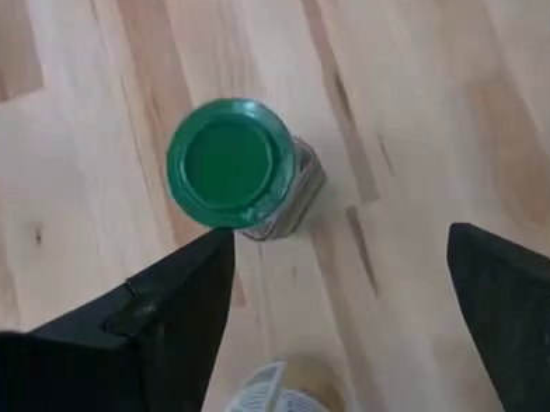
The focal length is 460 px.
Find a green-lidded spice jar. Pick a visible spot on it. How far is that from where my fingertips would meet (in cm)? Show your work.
Where the fingertips would meet: at (344, 242), depth ≈ 11.0 cm
Green-lidded spice jar: at (247, 178), depth ≈ 14.8 cm
Ahead = object depth - fingertip depth = 14.8 - 11.0 = 3.8 cm
Right of the fingertips ≈ -2.8 cm
Down from the fingertips ≈ -1.4 cm
Distance = sqrt(ahead^2 + right^2 + down^2) = sqrt(3.8^2 + (-2.8)^2 + (-1.4)^2) = 4.9 cm
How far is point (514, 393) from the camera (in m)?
0.081
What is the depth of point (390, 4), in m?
0.262
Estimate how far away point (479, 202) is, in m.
0.243
